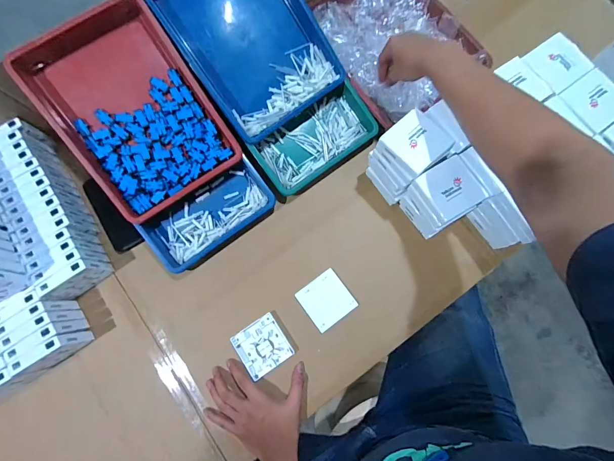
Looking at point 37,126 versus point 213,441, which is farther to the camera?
point 37,126

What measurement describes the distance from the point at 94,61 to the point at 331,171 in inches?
18.16

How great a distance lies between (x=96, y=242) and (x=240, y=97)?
38.9 centimetres

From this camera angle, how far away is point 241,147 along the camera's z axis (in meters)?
0.59

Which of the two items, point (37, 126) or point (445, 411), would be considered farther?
point (37, 126)

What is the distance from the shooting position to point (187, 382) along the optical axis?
1.890 ft

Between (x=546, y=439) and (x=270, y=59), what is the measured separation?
1518mm

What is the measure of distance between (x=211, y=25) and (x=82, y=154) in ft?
1.06

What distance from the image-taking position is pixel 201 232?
2.006 ft

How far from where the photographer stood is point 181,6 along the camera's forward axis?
21.80 inches

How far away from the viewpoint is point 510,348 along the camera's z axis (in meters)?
1.34

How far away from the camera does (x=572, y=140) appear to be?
1.007 ft

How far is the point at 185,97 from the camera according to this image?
574 mm

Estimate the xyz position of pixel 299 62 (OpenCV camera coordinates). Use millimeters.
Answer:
(-14, -325, 612)

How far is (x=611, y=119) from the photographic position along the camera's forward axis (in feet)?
1.62

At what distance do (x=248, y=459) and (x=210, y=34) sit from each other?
765 millimetres

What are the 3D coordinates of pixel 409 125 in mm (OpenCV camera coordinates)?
(164, -169, 507)

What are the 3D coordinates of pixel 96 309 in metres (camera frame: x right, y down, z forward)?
(-0.404, 0.151, 0.606)

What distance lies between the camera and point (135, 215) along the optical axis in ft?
1.85

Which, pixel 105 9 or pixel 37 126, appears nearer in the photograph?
pixel 105 9

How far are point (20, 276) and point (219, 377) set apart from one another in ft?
1.21
